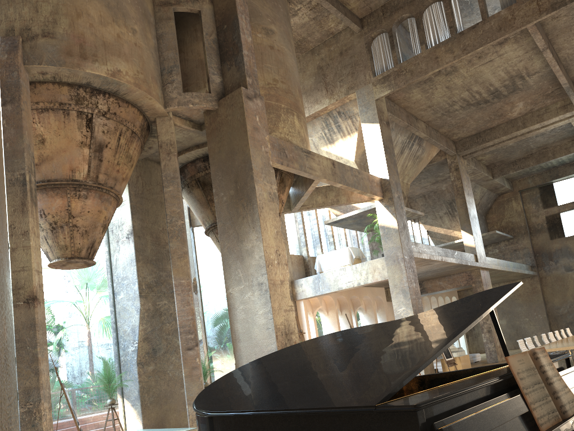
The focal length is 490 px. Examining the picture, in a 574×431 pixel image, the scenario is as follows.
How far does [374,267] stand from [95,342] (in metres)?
36.1

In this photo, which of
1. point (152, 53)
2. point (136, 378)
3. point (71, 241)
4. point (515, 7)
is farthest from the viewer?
point (515, 7)

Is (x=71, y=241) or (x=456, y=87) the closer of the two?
(x=71, y=241)

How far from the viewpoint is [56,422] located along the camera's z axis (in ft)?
116

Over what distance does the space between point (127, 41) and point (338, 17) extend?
8.50 meters

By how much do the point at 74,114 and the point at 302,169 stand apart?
5285 millimetres

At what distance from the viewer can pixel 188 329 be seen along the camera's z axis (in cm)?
880

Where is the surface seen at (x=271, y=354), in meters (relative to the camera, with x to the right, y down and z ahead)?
(-0.08, 0.67, 2.33)

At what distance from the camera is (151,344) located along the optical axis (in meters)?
10.7

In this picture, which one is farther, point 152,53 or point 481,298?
point 152,53

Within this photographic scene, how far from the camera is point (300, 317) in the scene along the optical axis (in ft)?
56.3

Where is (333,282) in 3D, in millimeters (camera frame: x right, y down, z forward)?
(1565, 2241, 16320)

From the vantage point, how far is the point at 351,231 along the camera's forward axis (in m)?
22.0

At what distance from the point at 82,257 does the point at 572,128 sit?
2126 cm

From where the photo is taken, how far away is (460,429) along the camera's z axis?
3.71 ft

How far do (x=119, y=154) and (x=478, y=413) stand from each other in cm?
897

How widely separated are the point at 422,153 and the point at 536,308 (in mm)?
12654

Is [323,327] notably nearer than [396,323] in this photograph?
No

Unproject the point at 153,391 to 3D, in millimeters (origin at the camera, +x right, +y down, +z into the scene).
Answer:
(-2940, 3848, 10456)

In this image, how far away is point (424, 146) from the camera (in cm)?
2067

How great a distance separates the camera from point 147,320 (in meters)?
10.6

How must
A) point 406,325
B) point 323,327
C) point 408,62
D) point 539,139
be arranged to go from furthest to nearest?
point 323,327, point 539,139, point 408,62, point 406,325

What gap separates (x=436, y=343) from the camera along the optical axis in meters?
1.57
